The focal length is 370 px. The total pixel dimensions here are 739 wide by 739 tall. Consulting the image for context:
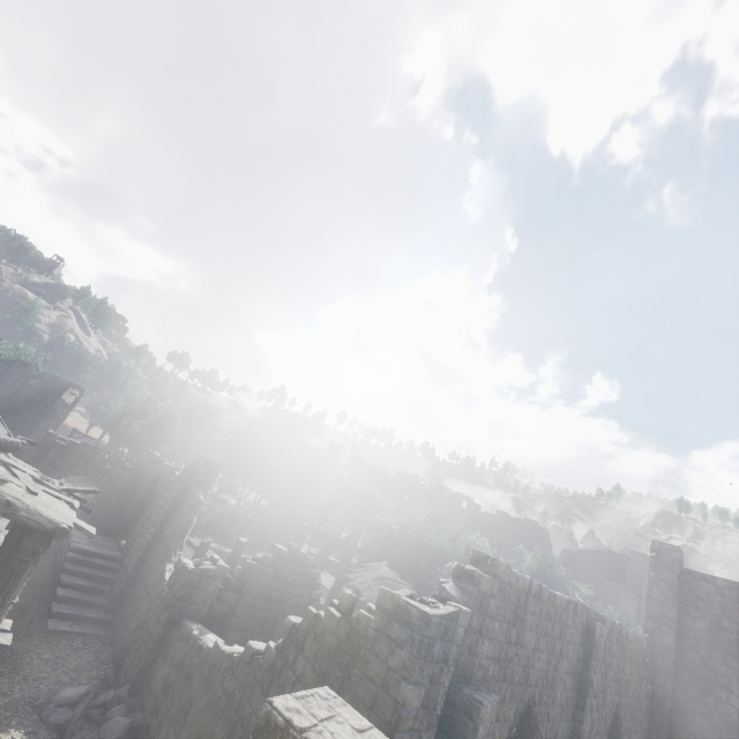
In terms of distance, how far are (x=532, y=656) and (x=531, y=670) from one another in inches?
13.7

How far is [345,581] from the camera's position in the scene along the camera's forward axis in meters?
39.0

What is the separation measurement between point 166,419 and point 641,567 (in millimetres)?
51498

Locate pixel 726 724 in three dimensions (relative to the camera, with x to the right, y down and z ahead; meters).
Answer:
(15.57, 15.47, 16.09)

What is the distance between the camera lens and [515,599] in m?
9.55

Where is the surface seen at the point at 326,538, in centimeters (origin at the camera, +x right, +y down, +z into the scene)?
(-393, 1534, 3350)

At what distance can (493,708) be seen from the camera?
25.9ft

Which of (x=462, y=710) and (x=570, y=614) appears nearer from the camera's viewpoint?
(x=462, y=710)

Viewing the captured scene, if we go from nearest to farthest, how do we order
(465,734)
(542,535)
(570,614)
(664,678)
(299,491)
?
(465,734) → (570,614) → (664,678) → (542,535) → (299,491)

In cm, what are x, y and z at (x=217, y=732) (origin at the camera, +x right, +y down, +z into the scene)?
(-374, 894, 909)

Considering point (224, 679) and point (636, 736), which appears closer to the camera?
point (224, 679)

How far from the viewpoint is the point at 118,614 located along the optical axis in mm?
15852

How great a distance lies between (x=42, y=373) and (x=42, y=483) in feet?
110

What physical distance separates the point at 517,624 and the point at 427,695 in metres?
4.10

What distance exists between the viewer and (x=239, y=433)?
43.9m

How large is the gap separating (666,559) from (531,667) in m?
15.3

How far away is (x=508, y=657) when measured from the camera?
9242mm

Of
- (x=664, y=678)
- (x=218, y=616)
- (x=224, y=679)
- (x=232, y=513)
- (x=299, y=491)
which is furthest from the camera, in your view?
(x=299, y=491)

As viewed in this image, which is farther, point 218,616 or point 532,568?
point 532,568

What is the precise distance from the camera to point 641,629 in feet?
103

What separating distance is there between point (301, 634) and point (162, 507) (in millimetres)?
12682

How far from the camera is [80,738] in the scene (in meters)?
10.2

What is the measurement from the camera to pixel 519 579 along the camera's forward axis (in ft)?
31.7
